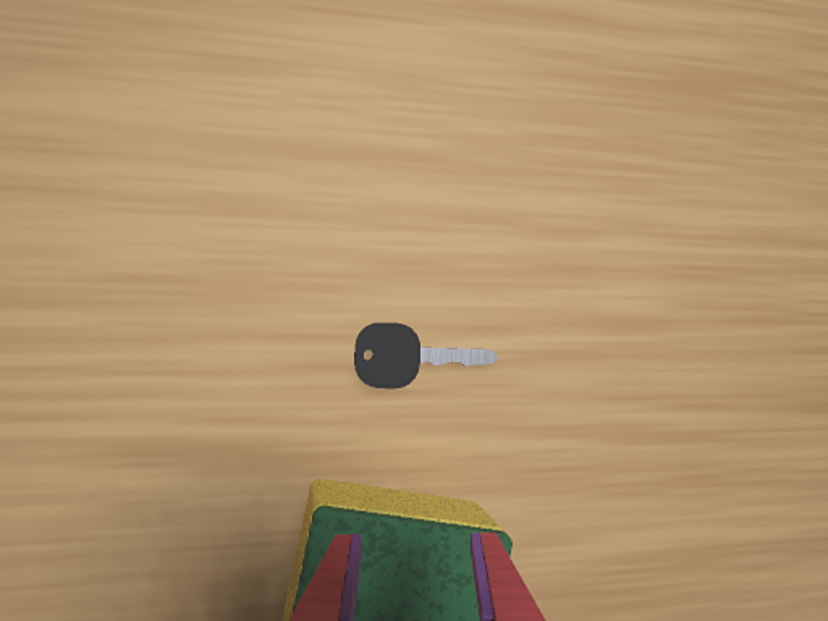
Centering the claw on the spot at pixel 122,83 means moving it 0.10 m left and 0.11 m up.
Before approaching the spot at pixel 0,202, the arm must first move 0.14 m left and 0.07 m up.
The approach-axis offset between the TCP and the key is 0.10 m.
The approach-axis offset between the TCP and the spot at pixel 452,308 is 0.11 m.
